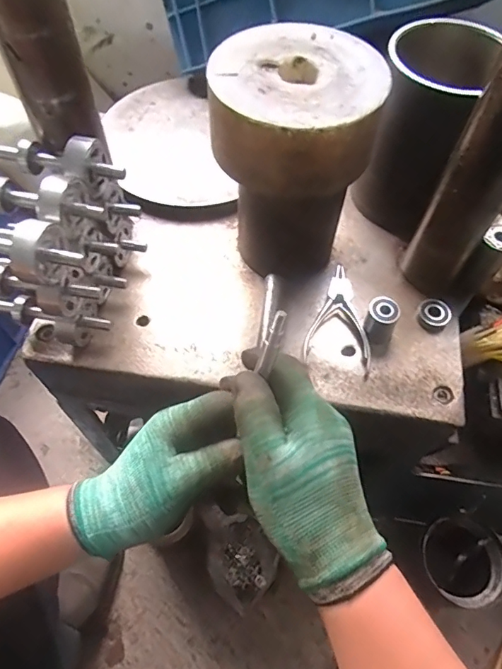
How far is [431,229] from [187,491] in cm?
35.6

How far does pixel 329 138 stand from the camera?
0.35 meters

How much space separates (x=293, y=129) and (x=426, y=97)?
0.21 m

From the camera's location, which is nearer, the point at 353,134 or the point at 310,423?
the point at 310,423

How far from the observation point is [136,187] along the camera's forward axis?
576mm

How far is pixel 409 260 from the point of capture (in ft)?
1.75

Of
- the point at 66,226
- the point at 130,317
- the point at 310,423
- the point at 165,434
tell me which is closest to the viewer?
the point at 310,423

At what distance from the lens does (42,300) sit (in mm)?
411

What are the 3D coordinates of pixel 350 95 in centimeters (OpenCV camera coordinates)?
(7.6, -18.4, 35.6)

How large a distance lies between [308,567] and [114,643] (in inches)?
24.67

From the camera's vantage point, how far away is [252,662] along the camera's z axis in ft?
2.36

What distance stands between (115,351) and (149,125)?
34.3cm

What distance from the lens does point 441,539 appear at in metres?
0.71

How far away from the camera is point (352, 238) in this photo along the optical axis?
1.883 feet

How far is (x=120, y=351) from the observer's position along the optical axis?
0.49m

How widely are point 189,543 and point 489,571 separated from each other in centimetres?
46.3

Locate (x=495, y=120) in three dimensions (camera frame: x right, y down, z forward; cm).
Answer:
(19.1, -16.7, 36.2)

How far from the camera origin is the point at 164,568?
30.70 inches

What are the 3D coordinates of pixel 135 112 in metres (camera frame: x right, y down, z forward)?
(-0.162, -0.312, 0.652)

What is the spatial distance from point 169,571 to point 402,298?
0.59 metres

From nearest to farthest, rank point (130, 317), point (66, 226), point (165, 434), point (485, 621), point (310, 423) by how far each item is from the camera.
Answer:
point (310, 423) < point (165, 434) < point (66, 226) < point (130, 317) < point (485, 621)

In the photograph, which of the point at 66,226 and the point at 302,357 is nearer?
the point at 66,226

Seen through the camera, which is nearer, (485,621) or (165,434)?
(165,434)
